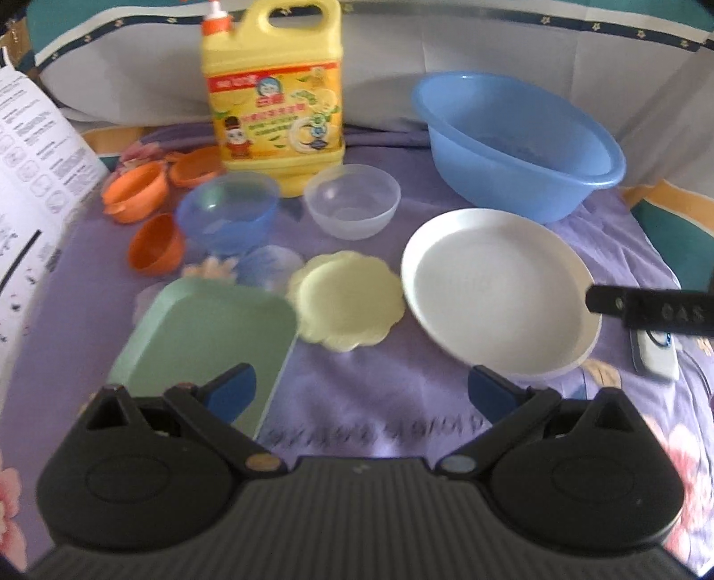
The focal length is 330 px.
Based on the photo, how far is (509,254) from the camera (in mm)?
311

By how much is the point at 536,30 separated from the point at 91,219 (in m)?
0.689

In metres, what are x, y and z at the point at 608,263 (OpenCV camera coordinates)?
(0.288, -0.027, 0.304)

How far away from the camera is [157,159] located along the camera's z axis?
0.433 meters

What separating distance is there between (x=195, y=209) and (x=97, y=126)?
379 millimetres

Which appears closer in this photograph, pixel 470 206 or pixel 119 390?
pixel 119 390

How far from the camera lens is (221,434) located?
0.069 meters

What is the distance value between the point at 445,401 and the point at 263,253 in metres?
0.212

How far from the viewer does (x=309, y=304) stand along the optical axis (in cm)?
26.9

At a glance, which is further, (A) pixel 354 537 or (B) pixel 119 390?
(B) pixel 119 390

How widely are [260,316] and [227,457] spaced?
0.205m

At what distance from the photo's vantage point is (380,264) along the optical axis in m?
0.294

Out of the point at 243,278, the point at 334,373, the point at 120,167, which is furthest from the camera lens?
the point at 120,167

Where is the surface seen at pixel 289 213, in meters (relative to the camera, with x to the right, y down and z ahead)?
(-0.076, -0.080, 0.349)

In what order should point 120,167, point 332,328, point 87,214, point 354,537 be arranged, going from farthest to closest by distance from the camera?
point 120,167 > point 87,214 > point 332,328 > point 354,537

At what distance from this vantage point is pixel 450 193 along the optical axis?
37.1 centimetres

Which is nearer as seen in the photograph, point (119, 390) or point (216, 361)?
point (119, 390)

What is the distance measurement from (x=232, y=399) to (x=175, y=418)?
35 mm

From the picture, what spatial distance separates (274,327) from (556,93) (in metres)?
0.521

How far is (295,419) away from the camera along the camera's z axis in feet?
0.689

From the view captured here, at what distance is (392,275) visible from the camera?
286 millimetres

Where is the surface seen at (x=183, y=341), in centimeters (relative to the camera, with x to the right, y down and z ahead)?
(-14.7, 4.5, 24.7)

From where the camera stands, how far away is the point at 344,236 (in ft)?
1.031
